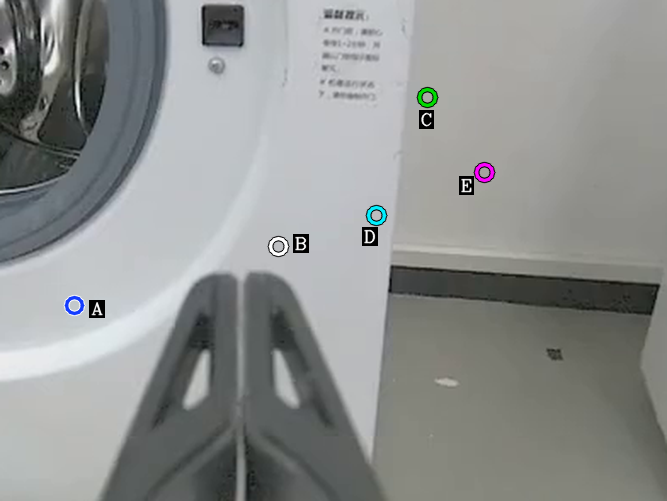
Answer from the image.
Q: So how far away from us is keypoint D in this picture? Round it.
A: 47 cm
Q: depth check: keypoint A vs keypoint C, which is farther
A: keypoint C
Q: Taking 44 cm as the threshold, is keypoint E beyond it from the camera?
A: yes
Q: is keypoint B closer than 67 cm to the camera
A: yes
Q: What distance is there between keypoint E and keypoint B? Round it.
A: 56 cm
